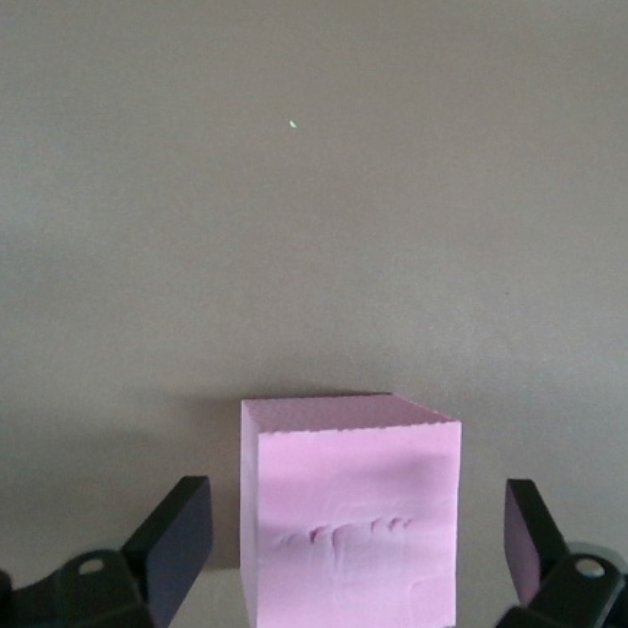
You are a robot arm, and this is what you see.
pointing at the pink block seen at 350,515: required horizontal and vertical move
Answer in millimeters. 1mm left and 3mm up
